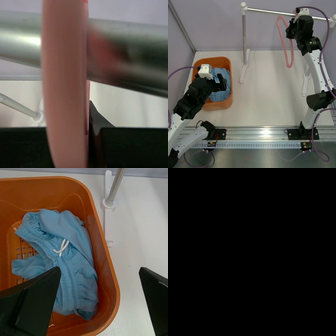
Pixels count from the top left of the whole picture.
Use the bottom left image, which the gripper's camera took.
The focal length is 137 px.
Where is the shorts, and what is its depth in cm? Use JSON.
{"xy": [65, 262], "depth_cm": 35.0}
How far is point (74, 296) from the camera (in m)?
0.33
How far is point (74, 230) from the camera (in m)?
0.39
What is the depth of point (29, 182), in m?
0.34
